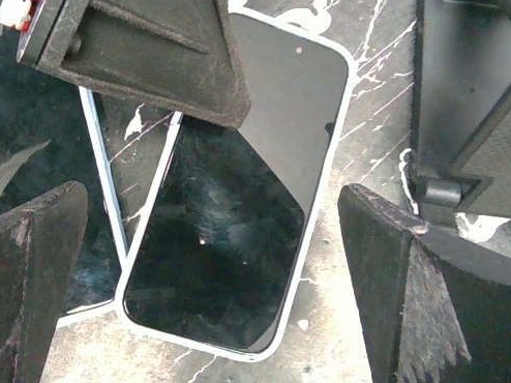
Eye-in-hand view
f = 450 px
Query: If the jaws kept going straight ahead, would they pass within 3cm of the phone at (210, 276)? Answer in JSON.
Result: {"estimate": false}
